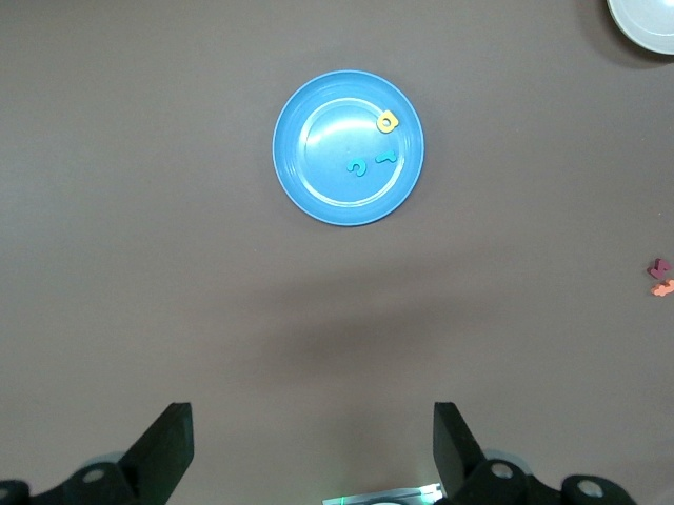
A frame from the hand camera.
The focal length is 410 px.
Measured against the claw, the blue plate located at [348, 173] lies right.
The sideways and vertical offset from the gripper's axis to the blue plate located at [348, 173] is 2 cm to the right and 14 cm up.
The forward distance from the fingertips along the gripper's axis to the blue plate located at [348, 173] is 40 cm.
